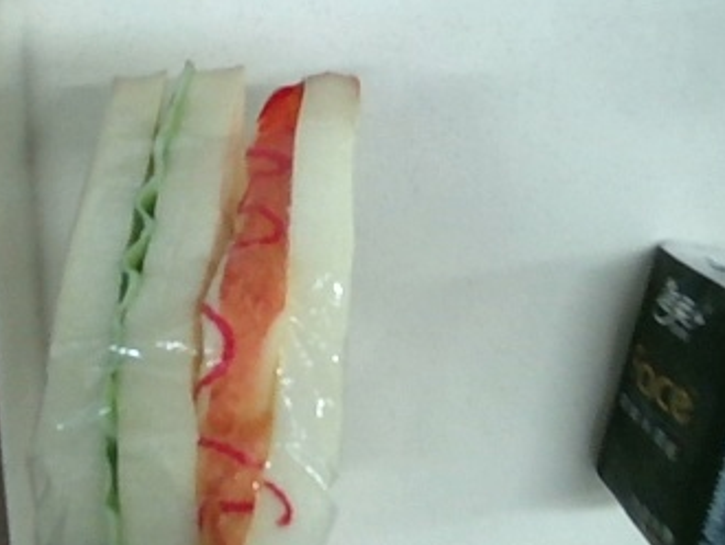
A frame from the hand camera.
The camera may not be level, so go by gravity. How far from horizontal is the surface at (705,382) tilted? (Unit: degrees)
87°
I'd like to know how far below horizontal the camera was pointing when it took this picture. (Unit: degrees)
70°
